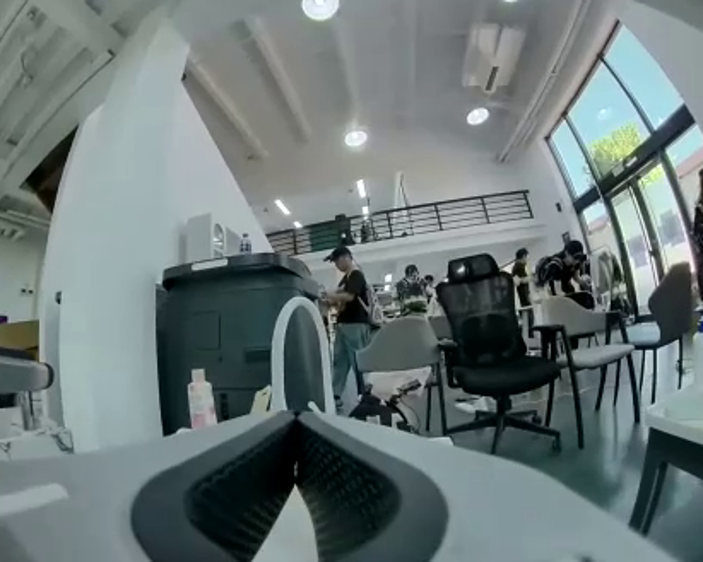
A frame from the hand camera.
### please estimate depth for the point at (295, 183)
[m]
approx. 6.203 m

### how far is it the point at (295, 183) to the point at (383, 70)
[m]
approx. 3.280 m

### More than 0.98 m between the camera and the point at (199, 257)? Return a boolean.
true

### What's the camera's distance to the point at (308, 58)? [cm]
approx. 418.5 cm

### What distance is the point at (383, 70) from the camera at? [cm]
approx. 446.9 cm

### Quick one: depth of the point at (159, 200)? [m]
approx. 0.770 m

